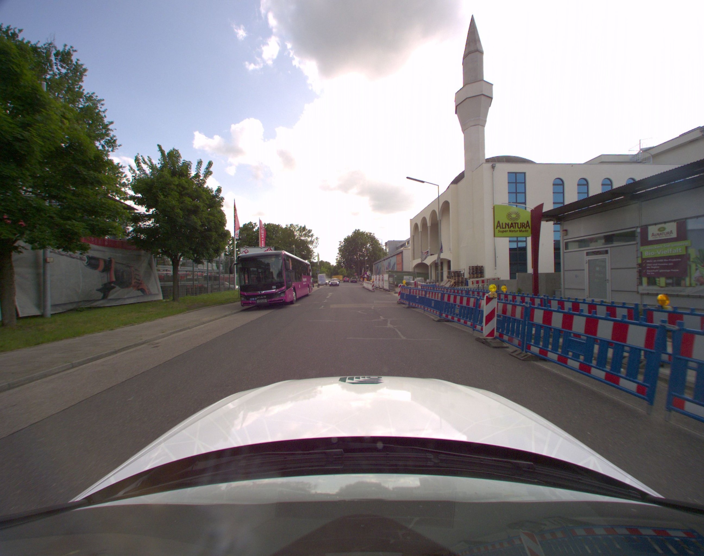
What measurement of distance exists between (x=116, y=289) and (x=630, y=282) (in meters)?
25.4

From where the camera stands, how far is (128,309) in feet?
43.6

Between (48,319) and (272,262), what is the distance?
862 centimetres

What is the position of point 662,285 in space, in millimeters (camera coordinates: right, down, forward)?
(11826, 357, 10207)

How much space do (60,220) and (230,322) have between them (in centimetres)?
600

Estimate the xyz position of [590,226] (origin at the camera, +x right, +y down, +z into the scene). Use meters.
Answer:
(11.68, -2.46, 13.18)

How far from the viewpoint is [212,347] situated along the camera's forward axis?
599 cm

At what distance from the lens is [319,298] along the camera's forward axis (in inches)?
744

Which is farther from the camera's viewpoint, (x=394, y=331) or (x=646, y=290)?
(x=646, y=290)

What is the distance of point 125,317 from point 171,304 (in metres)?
4.14

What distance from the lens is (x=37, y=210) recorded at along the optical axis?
730 centimetres

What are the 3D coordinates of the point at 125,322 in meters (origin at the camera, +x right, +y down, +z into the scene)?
(-8.47, 1.66, 9.62)

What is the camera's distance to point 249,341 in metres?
6.46

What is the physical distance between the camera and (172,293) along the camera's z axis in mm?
17032

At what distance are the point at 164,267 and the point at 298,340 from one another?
18385 millimetres

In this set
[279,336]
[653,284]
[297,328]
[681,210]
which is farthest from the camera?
[653,284]

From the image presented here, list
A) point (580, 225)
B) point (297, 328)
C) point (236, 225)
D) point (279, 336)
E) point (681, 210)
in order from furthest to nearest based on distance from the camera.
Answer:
point (236, 225) > point (580, 225) > point (681, 210) > point (297, 328) > point (279, 336)

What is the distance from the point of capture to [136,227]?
14539 millimetres

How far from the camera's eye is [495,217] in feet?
45.7

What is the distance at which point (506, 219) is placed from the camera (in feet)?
45.5

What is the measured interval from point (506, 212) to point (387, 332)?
1078 centimetres

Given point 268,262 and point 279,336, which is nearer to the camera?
point 279,336

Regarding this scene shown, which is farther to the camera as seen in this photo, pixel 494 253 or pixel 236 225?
pixel 236 225
